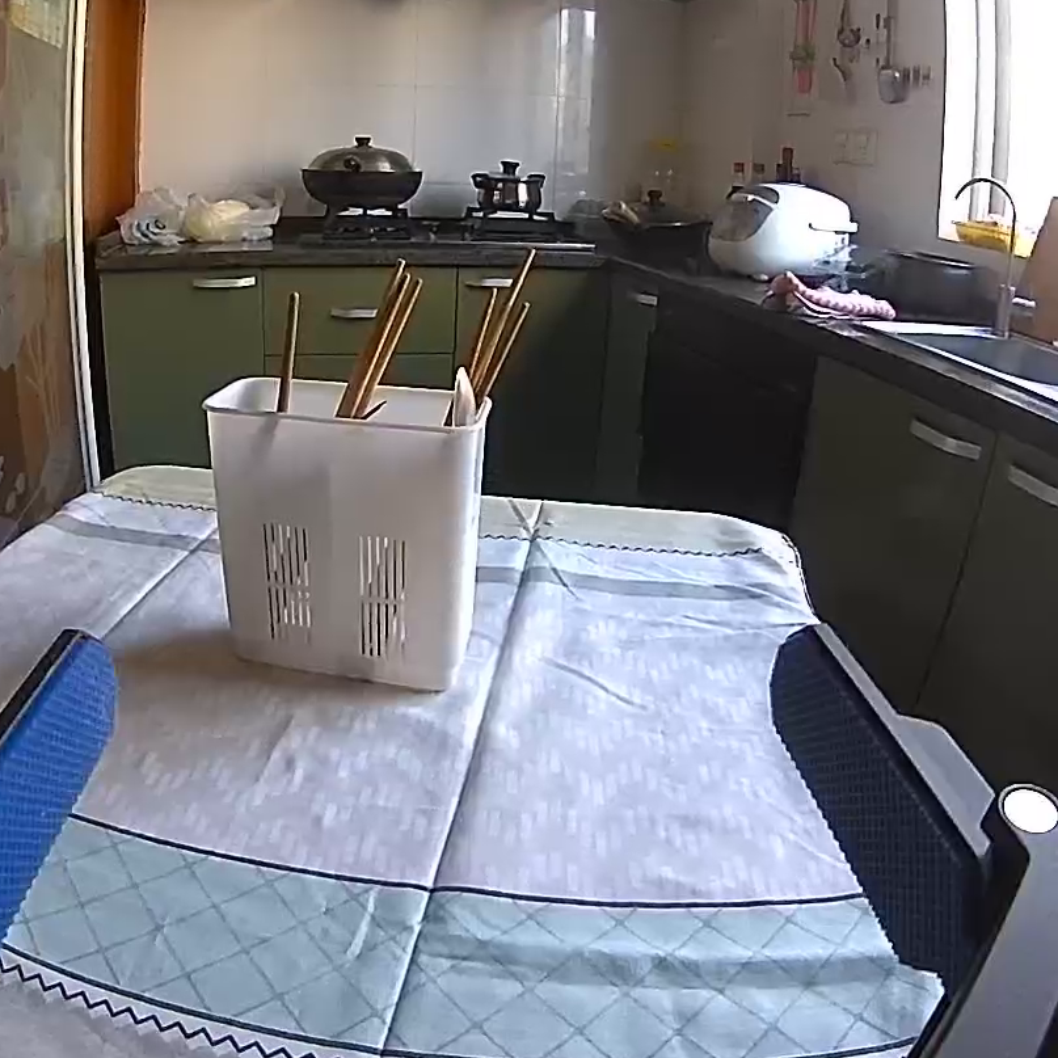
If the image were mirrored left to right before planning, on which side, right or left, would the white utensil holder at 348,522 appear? right
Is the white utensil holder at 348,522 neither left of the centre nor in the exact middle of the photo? no
